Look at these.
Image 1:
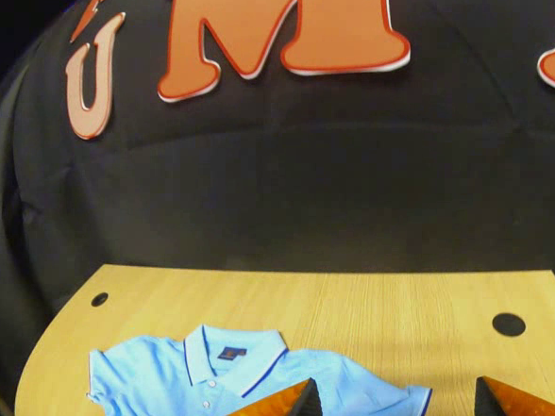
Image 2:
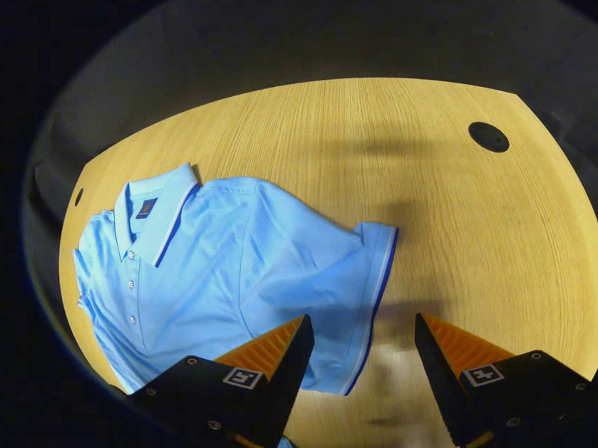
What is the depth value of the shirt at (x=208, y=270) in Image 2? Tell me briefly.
190 millimeters, roughly.
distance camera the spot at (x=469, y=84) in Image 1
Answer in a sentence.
I'd estimate 264 millimeters.
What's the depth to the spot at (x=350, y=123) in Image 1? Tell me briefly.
Somewhere near 346 millimeters.
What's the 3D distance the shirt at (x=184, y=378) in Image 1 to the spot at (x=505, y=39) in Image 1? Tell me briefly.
629 millimeters or so.
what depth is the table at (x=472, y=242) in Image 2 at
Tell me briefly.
Depth: 139 millimeters.
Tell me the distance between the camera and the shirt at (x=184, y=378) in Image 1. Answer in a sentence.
Its depth is about 356 millimeters.
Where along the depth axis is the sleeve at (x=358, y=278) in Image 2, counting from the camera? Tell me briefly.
About 148 millimeters.
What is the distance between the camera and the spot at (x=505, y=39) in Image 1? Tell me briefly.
Close to 216 millimeters.
